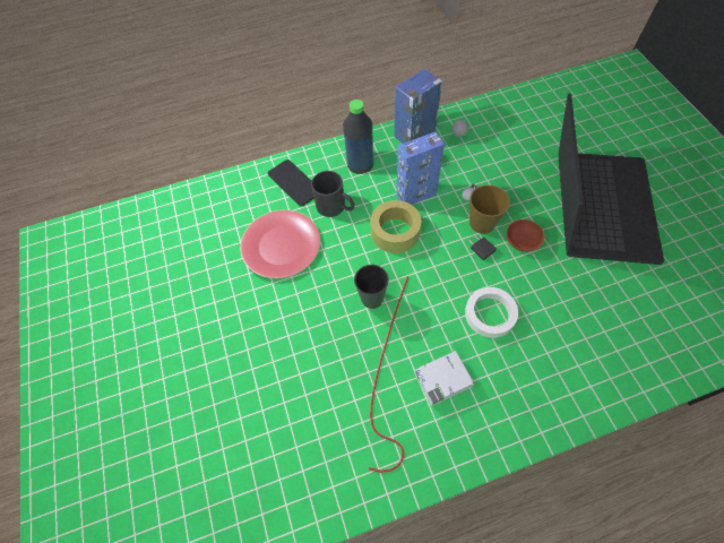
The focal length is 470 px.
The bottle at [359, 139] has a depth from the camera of 1100 millimeters.
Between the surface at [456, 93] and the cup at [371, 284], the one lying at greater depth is the surface at [456, 93].
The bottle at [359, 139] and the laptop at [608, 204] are 604 millimeters apart.
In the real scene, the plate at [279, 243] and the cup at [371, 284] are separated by 246 millimeters, point to point.
